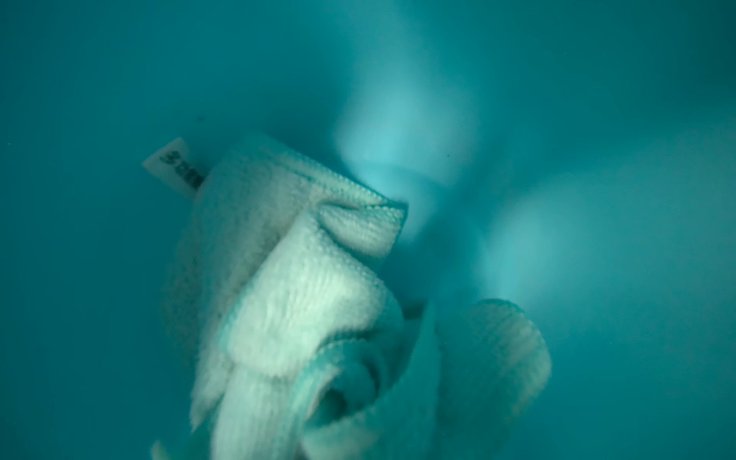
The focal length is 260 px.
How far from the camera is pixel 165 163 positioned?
0.084 m

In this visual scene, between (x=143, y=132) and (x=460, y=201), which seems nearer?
(x=143, y=132)

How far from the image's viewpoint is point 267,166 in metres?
0.086

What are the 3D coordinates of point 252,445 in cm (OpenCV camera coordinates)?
(-2.8, 5.0, 6.3)

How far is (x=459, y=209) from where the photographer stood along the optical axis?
0.352ft

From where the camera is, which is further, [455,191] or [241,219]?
[455,191]

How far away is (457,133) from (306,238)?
0.210 ft

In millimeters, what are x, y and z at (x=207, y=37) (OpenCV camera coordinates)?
(-47, -51, 75)

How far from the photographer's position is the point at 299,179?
0.285 ft

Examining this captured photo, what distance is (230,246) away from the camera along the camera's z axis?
3.24 inches

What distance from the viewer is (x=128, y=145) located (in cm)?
7.8

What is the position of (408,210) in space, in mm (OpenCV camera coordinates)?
(16, -5, 105)

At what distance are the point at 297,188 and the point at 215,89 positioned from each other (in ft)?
0.125

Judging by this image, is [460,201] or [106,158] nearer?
[106,158]

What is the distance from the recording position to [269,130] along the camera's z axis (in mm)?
89

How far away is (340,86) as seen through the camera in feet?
0.277

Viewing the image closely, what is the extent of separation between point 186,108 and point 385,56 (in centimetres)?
6.5

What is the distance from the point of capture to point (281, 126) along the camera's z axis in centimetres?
8.8

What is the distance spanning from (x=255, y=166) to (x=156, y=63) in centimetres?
3.6
